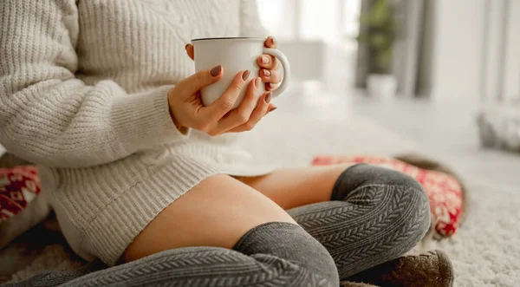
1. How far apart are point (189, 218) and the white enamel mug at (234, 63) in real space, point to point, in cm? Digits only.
20.8
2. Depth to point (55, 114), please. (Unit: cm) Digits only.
98.3
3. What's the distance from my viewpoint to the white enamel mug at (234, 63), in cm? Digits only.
90.2
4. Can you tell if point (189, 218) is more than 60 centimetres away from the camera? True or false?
true
